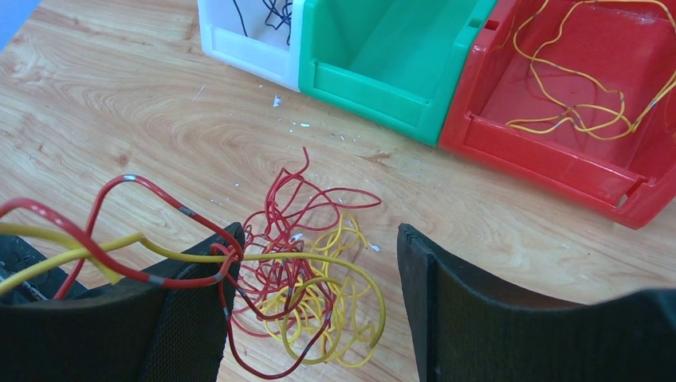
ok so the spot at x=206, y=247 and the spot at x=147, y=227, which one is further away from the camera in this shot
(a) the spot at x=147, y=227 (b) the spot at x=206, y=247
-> a
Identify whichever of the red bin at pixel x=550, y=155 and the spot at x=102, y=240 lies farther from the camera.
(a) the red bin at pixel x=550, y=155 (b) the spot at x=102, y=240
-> b
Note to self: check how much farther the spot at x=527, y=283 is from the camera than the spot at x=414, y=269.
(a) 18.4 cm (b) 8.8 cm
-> b
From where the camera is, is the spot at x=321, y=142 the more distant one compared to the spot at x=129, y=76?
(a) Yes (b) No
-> b
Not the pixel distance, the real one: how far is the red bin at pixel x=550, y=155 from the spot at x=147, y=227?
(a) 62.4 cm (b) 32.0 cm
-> b
